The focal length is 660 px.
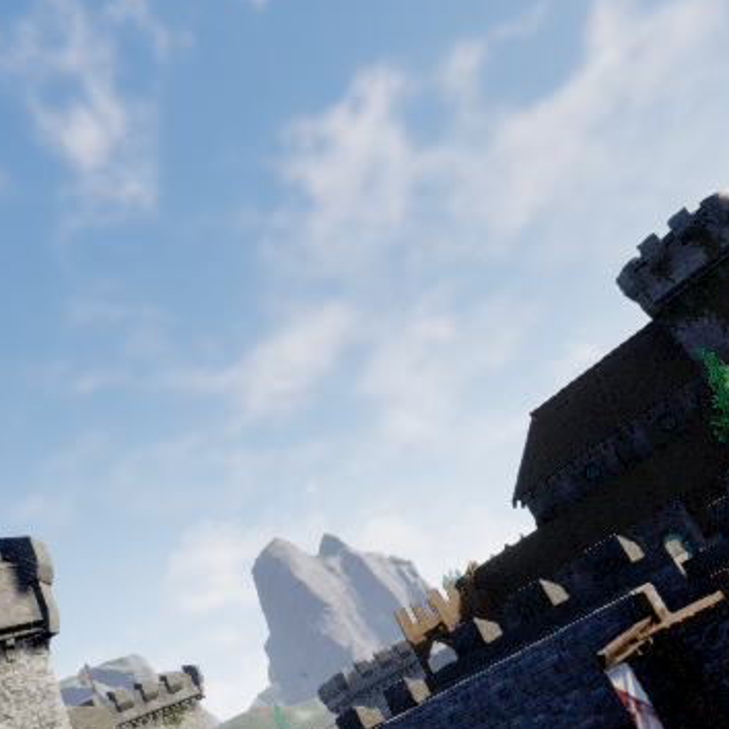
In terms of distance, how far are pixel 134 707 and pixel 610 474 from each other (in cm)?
4570

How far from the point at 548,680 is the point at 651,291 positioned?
32.2 metres

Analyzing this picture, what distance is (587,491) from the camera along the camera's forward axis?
43304 millimetres

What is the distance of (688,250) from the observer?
40492 mm

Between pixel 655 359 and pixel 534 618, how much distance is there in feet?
93.0

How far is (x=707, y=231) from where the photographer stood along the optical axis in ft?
131

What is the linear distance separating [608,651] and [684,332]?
33800mm

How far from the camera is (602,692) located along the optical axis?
14459 millimetres

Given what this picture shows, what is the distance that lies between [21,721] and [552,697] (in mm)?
18964

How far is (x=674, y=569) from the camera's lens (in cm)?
1703

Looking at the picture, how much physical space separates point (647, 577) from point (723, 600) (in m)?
5.82

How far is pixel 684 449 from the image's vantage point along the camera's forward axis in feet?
124

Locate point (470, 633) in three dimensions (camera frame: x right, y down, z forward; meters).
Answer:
(3.79, 9.40, 21.61)

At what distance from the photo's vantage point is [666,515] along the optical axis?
37.0 m

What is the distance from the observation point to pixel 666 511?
122 feet

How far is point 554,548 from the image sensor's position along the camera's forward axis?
136 feet

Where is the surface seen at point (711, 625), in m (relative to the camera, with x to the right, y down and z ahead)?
(7.92, 5.87, 13.53)

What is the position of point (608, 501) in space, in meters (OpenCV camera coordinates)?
(15.84, 8.79, 40.21)
